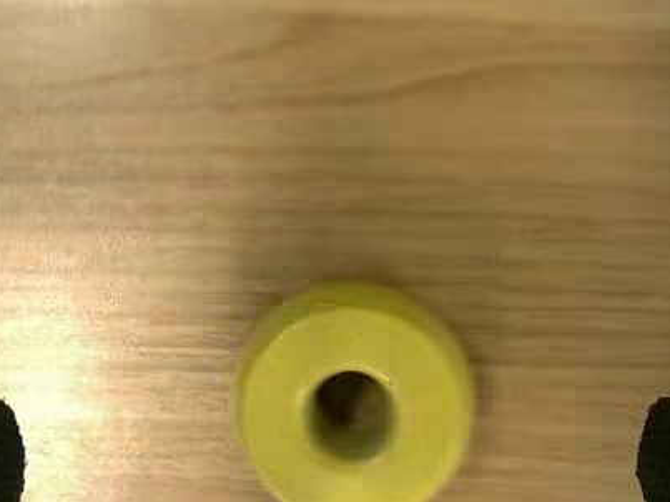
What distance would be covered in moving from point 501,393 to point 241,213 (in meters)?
0.069

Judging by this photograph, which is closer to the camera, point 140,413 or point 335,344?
point 335,344

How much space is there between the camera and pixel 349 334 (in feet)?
0.406

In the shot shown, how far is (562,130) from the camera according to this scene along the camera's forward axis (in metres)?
0.139

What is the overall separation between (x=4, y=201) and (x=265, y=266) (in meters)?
0.061

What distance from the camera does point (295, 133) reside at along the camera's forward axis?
5.52 inches

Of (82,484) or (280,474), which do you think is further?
(82,484)

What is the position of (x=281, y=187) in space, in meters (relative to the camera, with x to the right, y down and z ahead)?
(-0.012, -0.014, 0.142)

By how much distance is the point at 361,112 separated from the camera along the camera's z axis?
14.0cm

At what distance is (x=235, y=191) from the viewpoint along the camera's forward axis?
0.142 m

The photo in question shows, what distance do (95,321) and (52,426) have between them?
0.086 ft

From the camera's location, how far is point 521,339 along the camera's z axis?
0.471 ft

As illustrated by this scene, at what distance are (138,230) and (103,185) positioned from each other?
1.3 centimetres

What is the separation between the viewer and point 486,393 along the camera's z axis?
145 mm

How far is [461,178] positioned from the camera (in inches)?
5.53

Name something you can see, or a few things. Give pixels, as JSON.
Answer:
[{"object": "yellow ring", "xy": [288, 421]}]

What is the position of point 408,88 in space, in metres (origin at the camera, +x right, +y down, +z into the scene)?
(0.016, -0.035, 0.139)
